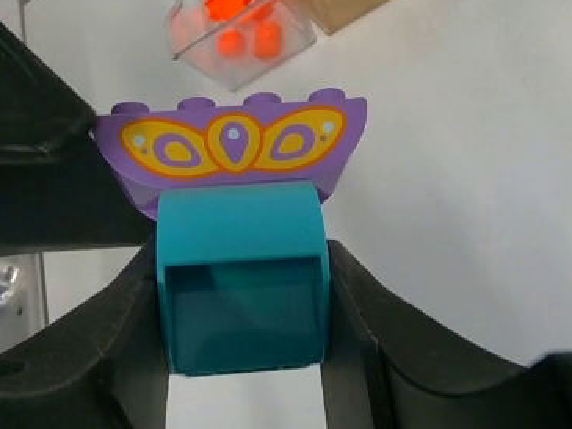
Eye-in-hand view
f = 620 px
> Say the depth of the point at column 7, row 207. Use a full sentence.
From where the picture was taken, the point at column 7, row 207 is about 182 mm away.
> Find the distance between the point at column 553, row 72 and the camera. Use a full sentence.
Along the camera's viewing axis, the point at column 553, row 72 is 328 mm out.
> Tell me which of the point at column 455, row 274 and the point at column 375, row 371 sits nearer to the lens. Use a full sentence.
In the depth comparison of the point at column 455, row 274 and the point at column 375, row 371, the closer one is the point at column 375, row 371.
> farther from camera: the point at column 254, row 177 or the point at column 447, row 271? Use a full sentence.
In this photo, of the point at column 254, row 177 and the point at column 447, row 271, the more distant one is the point at column 447, row 271.
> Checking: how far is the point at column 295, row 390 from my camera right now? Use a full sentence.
The point at column 295, row 390 lies at roughly 354 mm from the camera.
